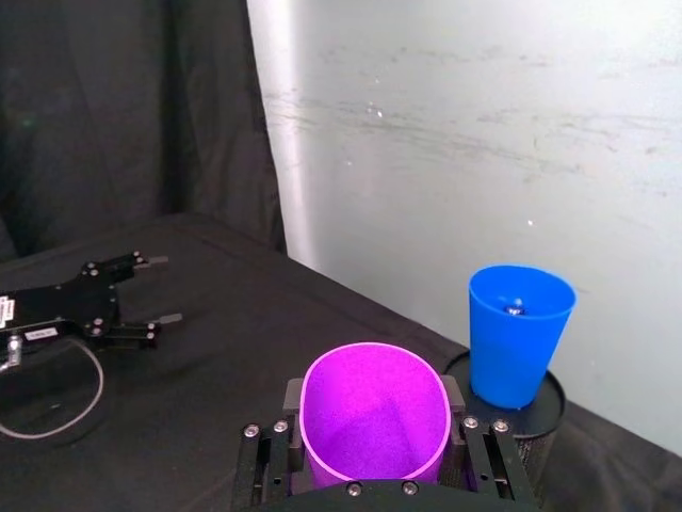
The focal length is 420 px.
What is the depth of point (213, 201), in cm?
94.8
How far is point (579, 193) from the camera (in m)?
0.608
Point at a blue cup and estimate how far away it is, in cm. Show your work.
Location: (519, 304)
Edge pixels: (478, 396), (532, 268)
Span in the image = sqrt((532 - 478)**2 + (396 - 268)**2) = 139 px
Physical span ~ 9.5 cm
Depth = focal length * physical span / span in the image = 420 * 9.5 / 139 = 28.7 cm
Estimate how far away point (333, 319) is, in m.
0.532
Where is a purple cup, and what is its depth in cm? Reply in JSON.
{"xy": [375, 405], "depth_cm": 16.9}
